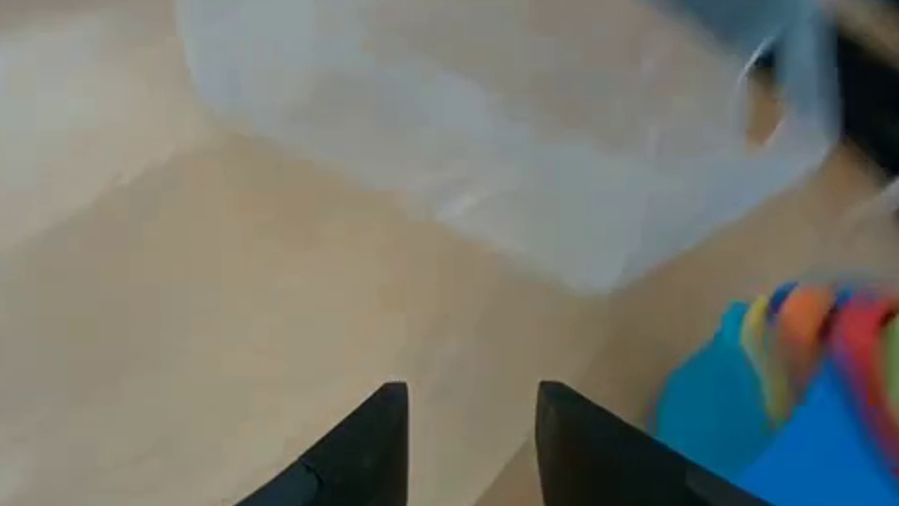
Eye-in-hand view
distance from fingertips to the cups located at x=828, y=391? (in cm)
9.1 centimeters
